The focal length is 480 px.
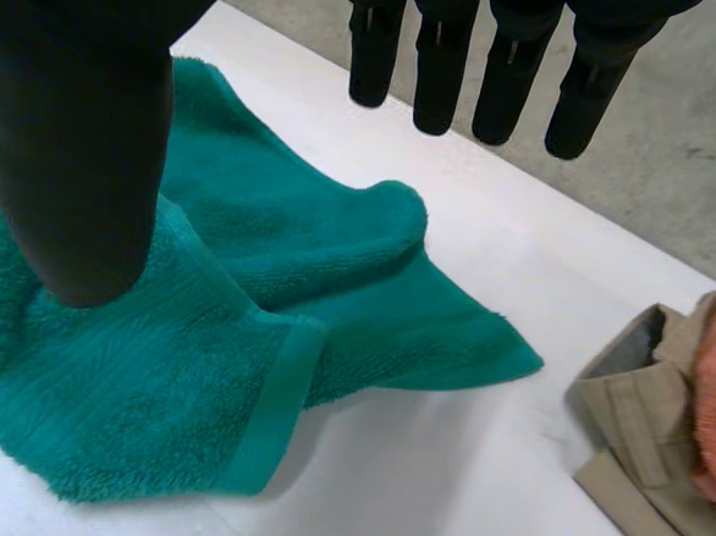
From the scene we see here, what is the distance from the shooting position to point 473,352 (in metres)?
0.30

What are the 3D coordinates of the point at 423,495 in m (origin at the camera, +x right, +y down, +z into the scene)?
(0.030, 0.106, 0.223)

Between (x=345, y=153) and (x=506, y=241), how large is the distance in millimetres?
176

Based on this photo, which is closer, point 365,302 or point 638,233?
point 365,302

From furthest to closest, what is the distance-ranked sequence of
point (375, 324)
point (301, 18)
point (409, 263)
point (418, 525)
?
point (301, 18)
point (409, 263)
point (375, 324)
point (418, 525)

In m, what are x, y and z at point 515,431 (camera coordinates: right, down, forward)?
(0.088, 0.092, 0.269)

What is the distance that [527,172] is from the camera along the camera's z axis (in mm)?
611

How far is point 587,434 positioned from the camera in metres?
0.28

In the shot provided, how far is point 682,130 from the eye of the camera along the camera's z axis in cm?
50.7

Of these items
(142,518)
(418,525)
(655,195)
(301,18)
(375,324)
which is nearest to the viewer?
(142,518)

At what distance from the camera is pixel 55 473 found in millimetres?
174

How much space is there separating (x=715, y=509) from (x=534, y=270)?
22.6 cm

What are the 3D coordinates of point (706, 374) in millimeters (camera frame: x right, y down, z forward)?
(168, 51, 229)

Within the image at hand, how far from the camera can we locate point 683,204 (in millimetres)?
532

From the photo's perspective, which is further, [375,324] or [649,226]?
[649,226]

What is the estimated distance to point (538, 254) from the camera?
17.43 inches

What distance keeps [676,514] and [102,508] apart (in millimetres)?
257

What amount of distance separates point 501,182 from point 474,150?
0.07 meters

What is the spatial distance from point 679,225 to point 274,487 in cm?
54.4

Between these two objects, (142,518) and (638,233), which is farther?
(638,233)

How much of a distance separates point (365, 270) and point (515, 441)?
135 mm

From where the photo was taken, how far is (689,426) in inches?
9.05

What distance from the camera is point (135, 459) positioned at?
0.18 meters
